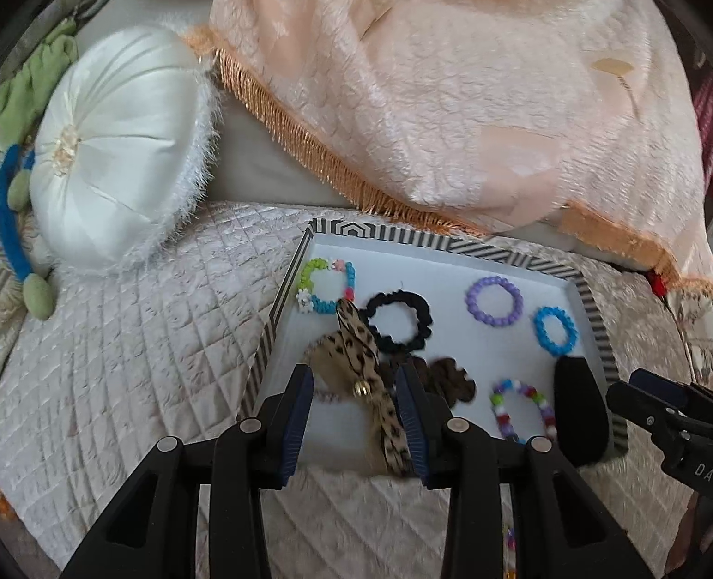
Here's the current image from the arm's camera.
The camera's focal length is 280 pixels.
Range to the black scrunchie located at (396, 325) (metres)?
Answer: About 0.25m
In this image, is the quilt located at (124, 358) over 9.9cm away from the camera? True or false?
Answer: True
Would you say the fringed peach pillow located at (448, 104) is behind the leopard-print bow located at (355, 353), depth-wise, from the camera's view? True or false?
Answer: True
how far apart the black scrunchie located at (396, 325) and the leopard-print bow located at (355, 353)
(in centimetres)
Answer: About 6cm
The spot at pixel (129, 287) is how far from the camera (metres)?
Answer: About 0.27m
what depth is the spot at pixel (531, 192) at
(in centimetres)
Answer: About 27cm
